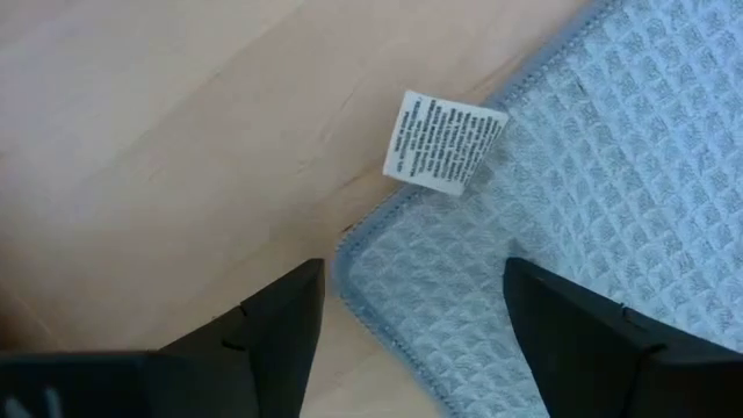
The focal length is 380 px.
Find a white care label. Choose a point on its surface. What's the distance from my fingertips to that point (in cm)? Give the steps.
Where the fingertips would meet: at (409, 279), depth ~ 11.0 cm
White care label: at (444, 143), depth ~ 10.1 cm
Ahead = object depth - fingertip depth = 10.1 - 11.0 = -0.9 cm
Right of the fingertips ~ 0.9 cm
Down from the fingertips ~ -3.8 cm
Total distance = sqrt(ahead**2 + right**2 + down**2) = sqrt((-0.9)**2 + 0.9**2 + (-3.8)**2) = 4.0 cm
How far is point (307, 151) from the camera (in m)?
0.110
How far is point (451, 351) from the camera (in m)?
0.112
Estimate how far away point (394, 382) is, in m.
0.122
